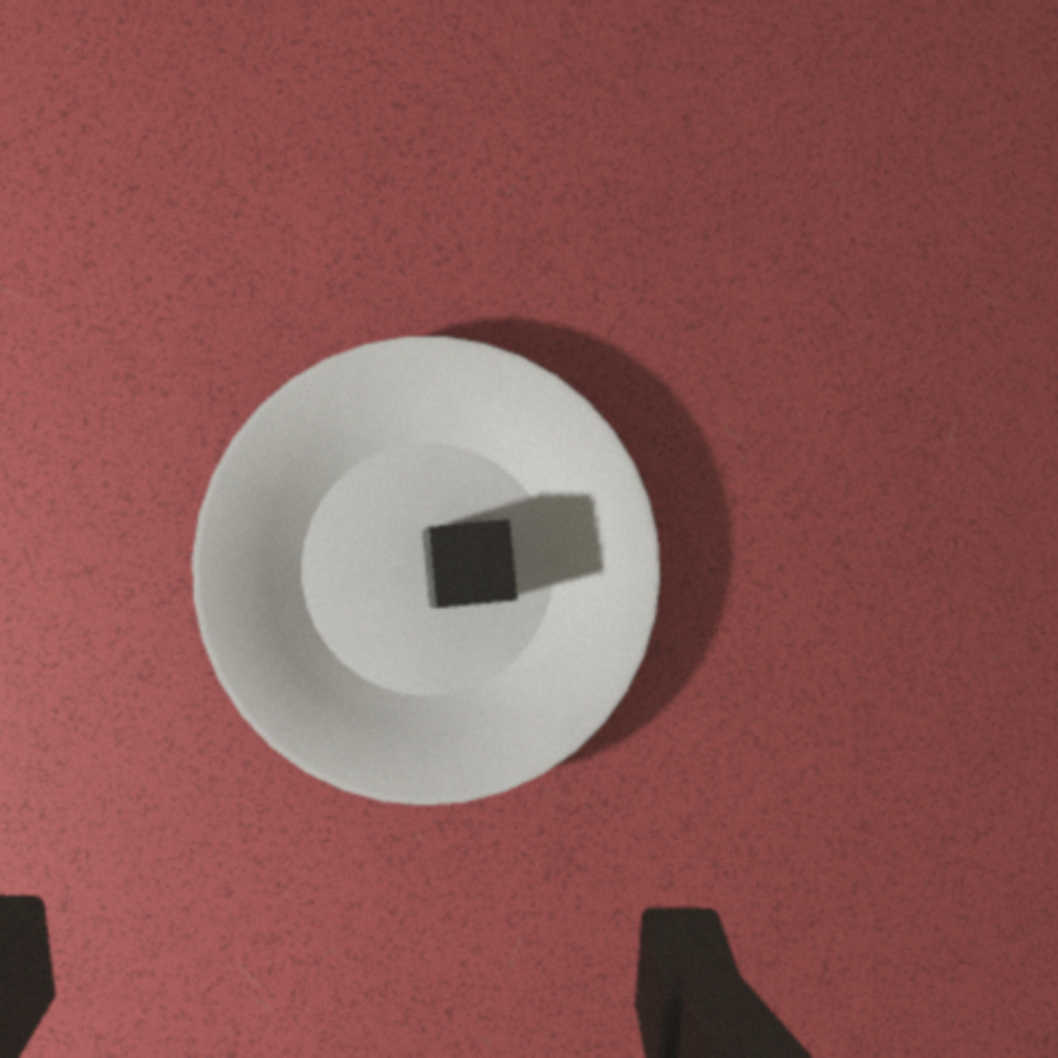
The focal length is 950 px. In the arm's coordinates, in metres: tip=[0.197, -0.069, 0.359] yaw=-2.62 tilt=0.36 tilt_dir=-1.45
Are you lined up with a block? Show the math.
Block: at (470, 563)
Going straight down, the gripper lands at: (344, 701)
Error right in the image ~ 0.045 m
Error up in the image ~ 0.055 m
Image right, in the arm's axes = (cos(yaw), sin(yaw)) = (cos(-2.62), sin(-2.62)) = (-0.867, -0.498)
Image up, in the arm's axes = (-sin(yaw), cos(yaw)) = (0.498, -0.867)
Move = error right * image right + error up * image up = 0.045 * (-0.867, -0.498) + 0.055 * (0.498, -0.867) = (-0.012, -0.070) m
Goal = tip + move = (0.197, -0.069) + (-0.012, -0.070) = (0.185, -0.139) m
Distance to move = sqrt((-0.012)**2 + (-0.070)**2) = 0.071 m
Lined up (within 0.02 m)? 0.071 >= 0.02, so no
